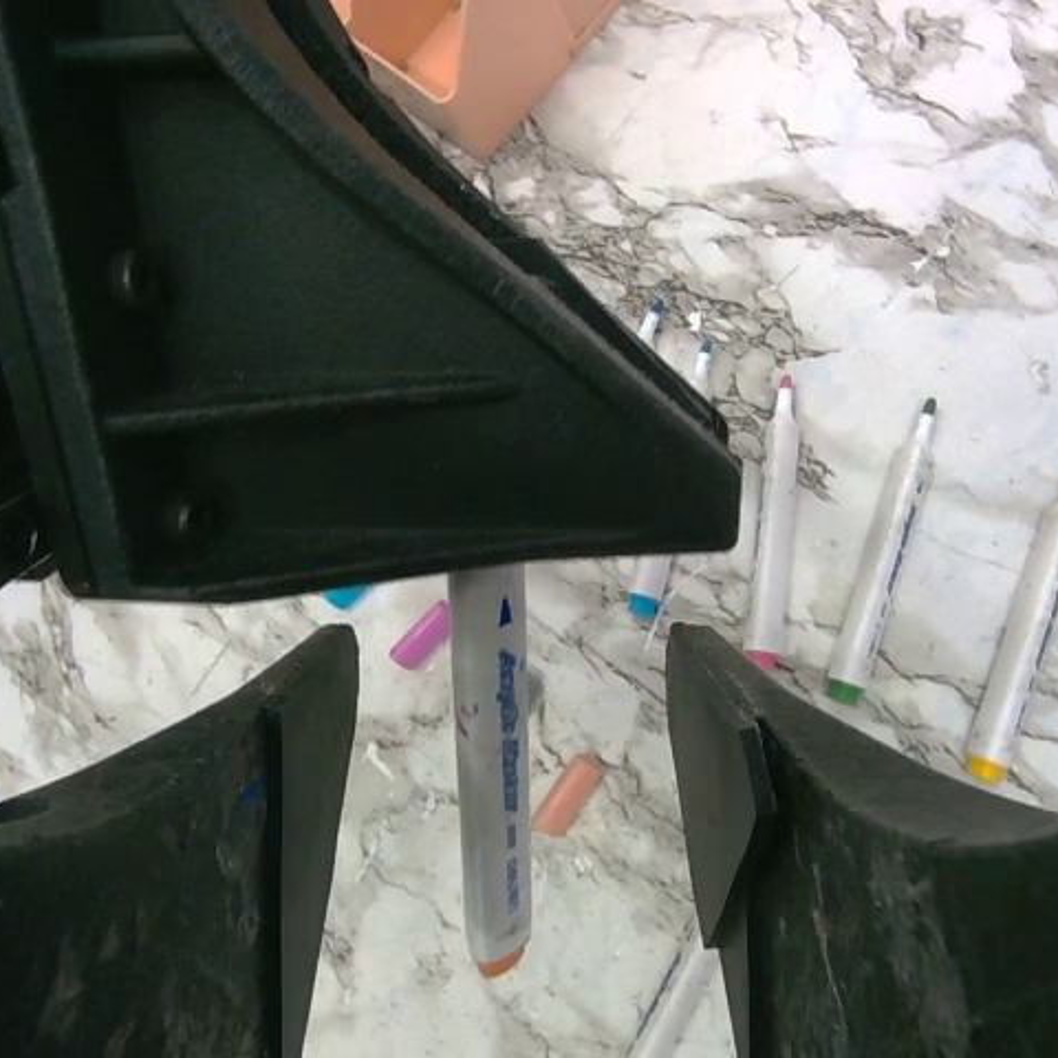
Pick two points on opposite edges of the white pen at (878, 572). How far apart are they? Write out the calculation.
Actual size ≈ 11.1 cm
Edges: (840, 701), (931, 400)
Size in the image = √((931 − 840)² + (701 − 400)²) = 314 px
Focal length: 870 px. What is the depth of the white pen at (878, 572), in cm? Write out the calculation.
Distance from the camera = focal length × actual size / size in the image = 870 × 11.1 / 314 = 30.8 cm
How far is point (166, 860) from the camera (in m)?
0.071
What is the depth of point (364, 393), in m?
0.108
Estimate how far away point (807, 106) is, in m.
0.356
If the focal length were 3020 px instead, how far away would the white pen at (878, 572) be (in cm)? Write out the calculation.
Distance from the camera = focal length × actual size / size in the image = 3020 × 11.1 / 314 = 106.8 cm
